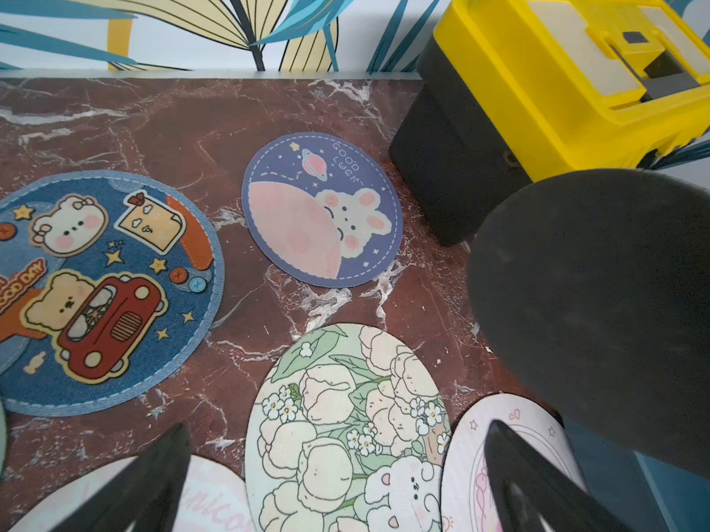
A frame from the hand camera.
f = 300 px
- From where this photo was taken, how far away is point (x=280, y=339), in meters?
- Roughly 0.254 m
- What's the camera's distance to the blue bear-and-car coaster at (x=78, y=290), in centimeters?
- Roughly 20.9 cm
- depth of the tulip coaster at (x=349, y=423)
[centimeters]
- Roughly 24.9 cm
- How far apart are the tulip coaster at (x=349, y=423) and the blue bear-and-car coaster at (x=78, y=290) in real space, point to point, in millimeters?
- Roughly 230 mm
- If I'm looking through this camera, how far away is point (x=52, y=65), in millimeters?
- Roughly 276 mm
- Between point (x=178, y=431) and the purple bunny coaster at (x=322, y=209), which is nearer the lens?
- Point (x=178, y=431)
